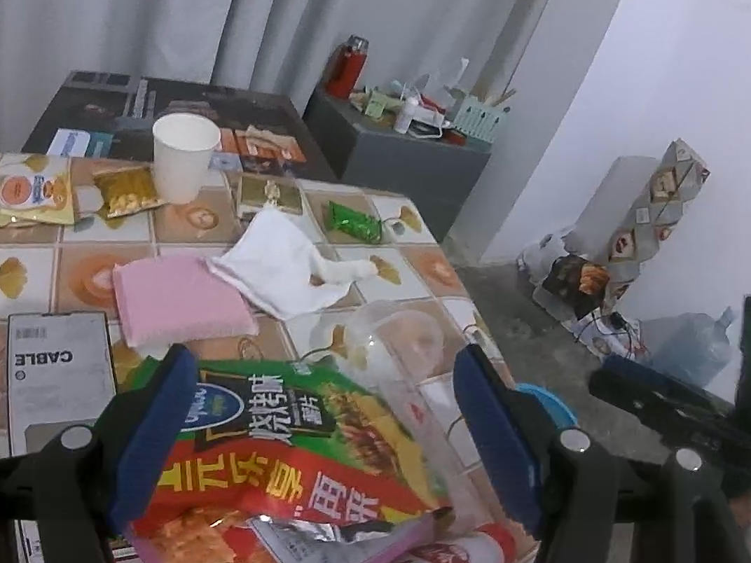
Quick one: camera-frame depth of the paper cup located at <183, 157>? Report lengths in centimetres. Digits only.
41.8
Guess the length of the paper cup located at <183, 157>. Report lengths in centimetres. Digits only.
10.3
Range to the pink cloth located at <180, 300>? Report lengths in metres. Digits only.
0.331
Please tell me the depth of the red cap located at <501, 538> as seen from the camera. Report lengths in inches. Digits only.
8.6
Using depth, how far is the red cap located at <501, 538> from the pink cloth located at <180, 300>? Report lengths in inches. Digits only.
11.7
